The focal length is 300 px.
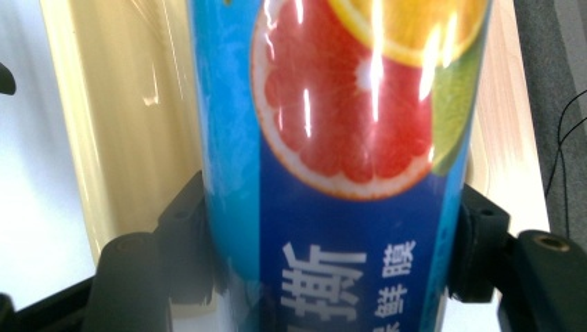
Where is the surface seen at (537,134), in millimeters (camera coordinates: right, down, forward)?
(951, -123, 1153)

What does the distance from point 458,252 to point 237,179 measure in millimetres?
59

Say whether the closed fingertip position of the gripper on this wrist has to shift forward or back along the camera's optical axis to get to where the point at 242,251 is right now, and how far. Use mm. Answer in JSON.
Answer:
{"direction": "back", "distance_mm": 47}

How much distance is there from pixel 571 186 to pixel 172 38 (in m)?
1.525

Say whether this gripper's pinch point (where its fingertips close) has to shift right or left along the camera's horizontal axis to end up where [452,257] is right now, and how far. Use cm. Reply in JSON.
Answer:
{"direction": "right", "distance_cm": 3.3}

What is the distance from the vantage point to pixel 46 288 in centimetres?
24.3

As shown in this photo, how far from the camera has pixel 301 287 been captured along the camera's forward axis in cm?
6.3

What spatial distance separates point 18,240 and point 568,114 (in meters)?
1.618

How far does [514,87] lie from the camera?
1.133ft

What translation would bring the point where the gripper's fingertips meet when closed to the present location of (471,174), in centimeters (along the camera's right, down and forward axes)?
(19.2, 0.1, 22.3)

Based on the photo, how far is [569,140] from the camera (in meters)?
1.172

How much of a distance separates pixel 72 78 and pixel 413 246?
0.123 m

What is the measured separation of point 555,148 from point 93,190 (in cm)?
152.8

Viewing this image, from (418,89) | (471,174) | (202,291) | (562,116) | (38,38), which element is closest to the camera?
(418,89)

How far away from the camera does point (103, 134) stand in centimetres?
11.2

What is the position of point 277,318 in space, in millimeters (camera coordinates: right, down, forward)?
(-3, 34, 67)

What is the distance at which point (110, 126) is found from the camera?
0.387 feet

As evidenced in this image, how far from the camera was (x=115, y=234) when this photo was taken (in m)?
0.110

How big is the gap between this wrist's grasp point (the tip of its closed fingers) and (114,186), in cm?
7.7

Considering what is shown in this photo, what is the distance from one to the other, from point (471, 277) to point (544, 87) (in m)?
1.465

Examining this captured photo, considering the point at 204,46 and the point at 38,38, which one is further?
the point at 38,38

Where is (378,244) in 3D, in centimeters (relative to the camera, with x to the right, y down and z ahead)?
(1.7, 1.6, 6.0)

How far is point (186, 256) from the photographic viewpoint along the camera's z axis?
0.235ft

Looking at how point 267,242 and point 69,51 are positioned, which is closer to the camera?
point 267,242

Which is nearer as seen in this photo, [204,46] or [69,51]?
[204,46]

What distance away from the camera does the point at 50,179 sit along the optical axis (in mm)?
243

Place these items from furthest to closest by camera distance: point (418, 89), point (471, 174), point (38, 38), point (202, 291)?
point (471, 174) > point (38, 38) > point (202, 291) > point (418, 89)
